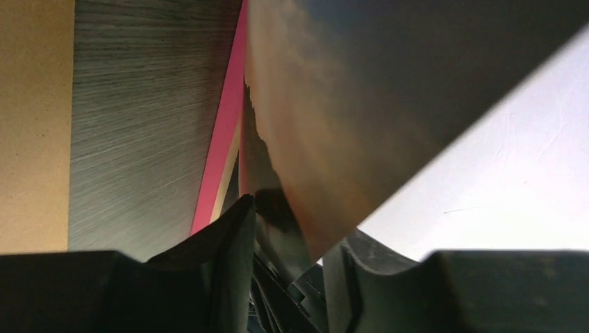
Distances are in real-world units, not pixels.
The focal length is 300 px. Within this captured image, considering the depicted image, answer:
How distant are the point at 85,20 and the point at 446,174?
690mm

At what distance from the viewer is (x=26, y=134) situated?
12.1cm

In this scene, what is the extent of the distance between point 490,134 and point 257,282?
1.939 feet

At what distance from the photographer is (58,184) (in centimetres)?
14.6

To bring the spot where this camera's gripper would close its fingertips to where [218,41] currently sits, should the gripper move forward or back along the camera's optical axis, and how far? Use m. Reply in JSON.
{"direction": "forward", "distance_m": 0.044}

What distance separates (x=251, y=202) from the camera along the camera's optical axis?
0.132 m

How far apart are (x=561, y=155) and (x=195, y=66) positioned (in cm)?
67.4

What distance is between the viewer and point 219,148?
0.253 meters

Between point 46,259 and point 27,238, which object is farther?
point 27,238

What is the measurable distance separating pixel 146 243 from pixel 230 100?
0.140 m

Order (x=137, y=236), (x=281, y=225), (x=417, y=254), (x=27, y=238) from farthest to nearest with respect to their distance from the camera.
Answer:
(x=417, y=254), (x=137, y=236), (x=27, y=238), (x=281, y=225)

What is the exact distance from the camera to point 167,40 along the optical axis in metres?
0.158

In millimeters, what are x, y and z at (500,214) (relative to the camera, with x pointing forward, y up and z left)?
(642, -101, -445)

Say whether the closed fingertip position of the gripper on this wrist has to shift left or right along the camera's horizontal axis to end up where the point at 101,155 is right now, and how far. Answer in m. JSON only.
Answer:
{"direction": "left", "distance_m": 0.102}

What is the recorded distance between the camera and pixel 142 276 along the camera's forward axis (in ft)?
0.132

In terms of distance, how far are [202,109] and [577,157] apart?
67.4cm

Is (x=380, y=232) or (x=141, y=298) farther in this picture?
(x=380, y=232)

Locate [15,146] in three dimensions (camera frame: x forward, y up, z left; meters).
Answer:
(0.120, 0.009, 0.113)

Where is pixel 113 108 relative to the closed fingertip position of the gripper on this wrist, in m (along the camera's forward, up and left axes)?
(0.004, 0.049, 0.090)

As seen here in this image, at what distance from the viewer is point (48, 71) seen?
115mm

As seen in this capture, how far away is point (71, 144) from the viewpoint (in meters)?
0.144

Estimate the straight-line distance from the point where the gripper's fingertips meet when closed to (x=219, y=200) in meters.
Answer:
0.155

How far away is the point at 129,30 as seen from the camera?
137mm

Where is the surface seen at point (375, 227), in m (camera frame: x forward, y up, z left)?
(0.793, -0.159, -0.214)

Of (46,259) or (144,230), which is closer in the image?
(46,259)

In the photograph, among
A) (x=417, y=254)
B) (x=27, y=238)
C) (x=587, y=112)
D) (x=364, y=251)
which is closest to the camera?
(x=364, y=251)

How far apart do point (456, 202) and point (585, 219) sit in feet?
0.728
